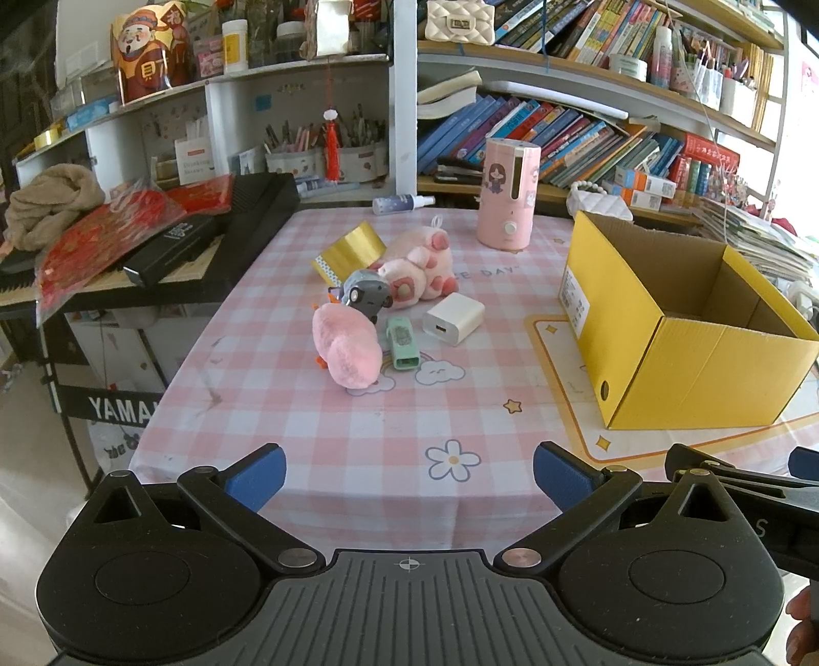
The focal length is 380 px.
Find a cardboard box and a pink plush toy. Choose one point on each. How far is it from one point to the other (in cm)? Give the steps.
Cardboard box: at (686, 340), depth ≈ 22.4 cm
Pink plush toy: at (345, 338), depth ≈ 30.5 cm
Gap across the image ≈ 25.1 cm
Depth gap = 30.5 − 22.4 = 8.1 cm
Distance = √(gap across the image² + depth gap²) = √(25.1² + 8.1²) = 26.4 cm
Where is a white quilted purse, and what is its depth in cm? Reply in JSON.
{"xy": [598, 202], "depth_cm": 63.8}
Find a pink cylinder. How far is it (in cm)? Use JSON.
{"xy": [513, 163], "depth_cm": 46.6}
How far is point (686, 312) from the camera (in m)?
0.44
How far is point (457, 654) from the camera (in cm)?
4.0
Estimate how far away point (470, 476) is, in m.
0.26
